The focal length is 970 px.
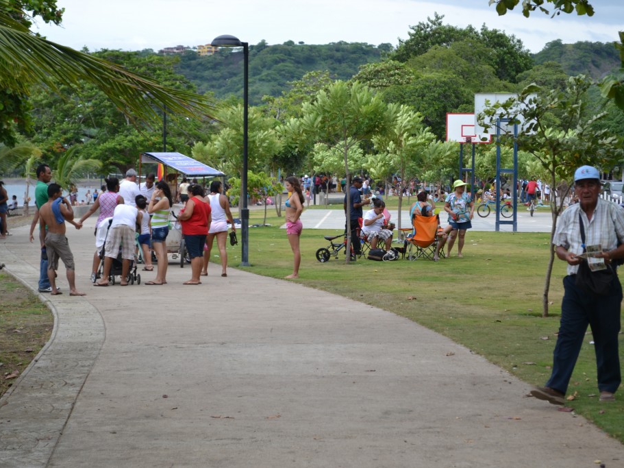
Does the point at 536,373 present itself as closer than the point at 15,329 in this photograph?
Yes

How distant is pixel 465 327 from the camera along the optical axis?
34.3ft

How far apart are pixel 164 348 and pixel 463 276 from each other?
29.4 ft

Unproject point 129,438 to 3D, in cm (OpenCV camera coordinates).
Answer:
(-109, 122, 578)

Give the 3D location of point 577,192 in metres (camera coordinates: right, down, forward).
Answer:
(1.90, -0.30, 6.97)

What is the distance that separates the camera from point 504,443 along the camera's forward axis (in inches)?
223

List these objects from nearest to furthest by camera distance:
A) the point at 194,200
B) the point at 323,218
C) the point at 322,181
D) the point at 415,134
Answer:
the point at 194,200, the point at 415,134, the point at 323,218, the point at 322,181

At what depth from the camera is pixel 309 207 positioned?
52689 mm

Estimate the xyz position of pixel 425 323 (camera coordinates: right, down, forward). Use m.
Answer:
(1.26, 0.99, 10.69)

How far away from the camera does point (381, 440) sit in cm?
575

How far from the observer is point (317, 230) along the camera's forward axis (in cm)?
3155

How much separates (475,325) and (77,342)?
14.0ft

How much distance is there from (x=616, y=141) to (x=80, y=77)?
7.33m

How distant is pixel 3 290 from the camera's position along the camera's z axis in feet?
47.1

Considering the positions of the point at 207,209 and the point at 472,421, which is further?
the point at 207,209

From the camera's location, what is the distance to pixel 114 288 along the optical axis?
14.1 m

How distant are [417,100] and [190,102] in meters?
66.9

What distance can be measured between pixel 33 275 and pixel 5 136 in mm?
8444

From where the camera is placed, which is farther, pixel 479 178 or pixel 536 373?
pixel 479 178

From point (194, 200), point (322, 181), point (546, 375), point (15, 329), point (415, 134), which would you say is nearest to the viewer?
point (546, 375)

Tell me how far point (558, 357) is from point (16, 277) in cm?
1140

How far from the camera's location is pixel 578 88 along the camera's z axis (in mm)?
11541

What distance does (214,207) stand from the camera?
16.5 metres
